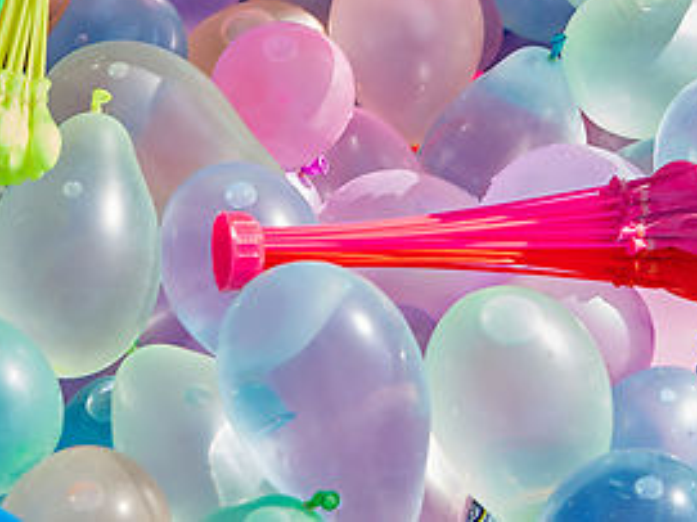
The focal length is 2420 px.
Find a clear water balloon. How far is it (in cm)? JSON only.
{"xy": [78, 250], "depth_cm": 98.5}
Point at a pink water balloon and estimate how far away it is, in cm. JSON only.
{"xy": [407, 32], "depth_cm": 113.4}
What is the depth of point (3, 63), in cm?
98.4
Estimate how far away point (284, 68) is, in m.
1.097
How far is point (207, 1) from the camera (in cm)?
122.2
